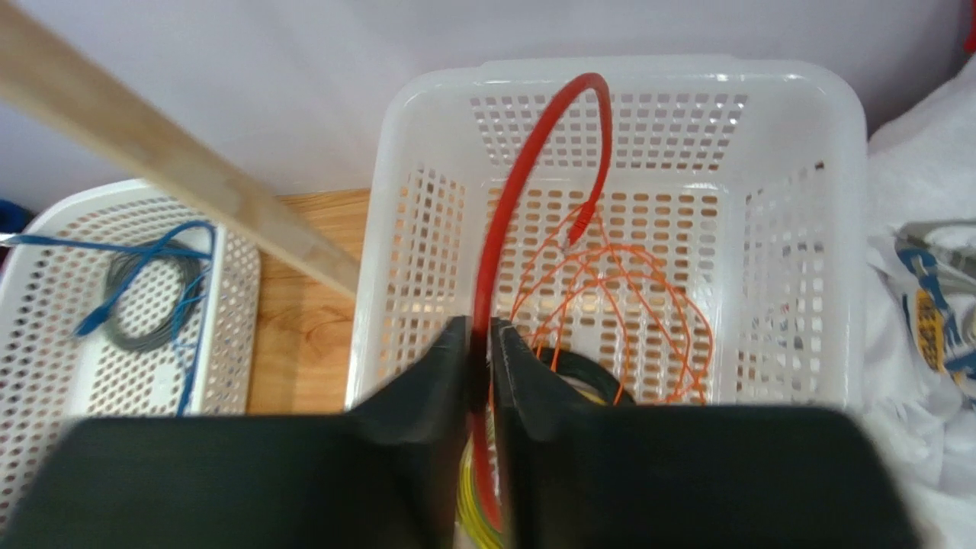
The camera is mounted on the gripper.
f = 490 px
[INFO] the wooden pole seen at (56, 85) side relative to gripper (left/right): left
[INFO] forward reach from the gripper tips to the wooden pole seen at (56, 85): 5.8 cm
